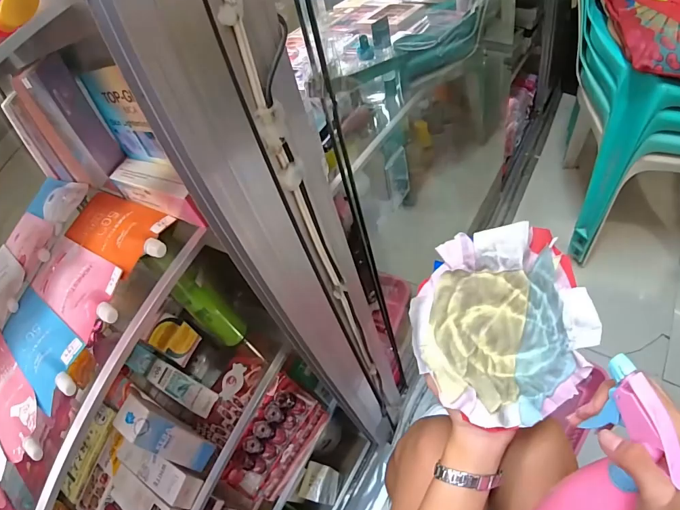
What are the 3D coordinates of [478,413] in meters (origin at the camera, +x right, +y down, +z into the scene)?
(0.099, 0.115, 0.274)

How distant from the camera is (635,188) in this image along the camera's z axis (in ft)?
3.421

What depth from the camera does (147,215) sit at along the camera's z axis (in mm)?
329

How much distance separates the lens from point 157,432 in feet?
1.073

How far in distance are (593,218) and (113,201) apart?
0.877 metres

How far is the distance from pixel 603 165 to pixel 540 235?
56.2 centimetres

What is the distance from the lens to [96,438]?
42.6 cm

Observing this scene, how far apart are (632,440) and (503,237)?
0.181 metres

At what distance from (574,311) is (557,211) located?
0.919 m

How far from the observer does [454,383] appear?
0.921 feet

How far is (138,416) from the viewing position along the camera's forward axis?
313 millimetres

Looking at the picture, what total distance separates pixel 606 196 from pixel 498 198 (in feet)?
1.176

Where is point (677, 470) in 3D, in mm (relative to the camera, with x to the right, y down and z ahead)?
(185, 116, 150)

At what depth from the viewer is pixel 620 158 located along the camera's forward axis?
2.133 ft

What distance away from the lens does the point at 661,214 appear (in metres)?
0.967

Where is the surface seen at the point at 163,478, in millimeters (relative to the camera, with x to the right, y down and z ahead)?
(-196, 222, 363)

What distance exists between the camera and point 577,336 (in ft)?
0.912
